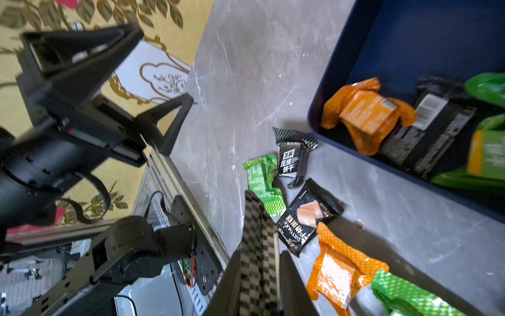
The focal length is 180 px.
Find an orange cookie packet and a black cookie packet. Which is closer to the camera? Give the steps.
Orange cookie packet: pixel (344, 270), depth ≈ 18.2 cm
Black cookie packet: pixel (314, 206), depth ≈ 21.2 cm
Compare the depths: 18.2 < 21.2
Answer: orange cookie packet
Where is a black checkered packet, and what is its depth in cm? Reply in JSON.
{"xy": [258, 296], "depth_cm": 7.1}
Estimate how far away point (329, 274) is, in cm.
19.0
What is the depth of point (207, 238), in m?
0.347
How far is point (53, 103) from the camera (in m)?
0.129
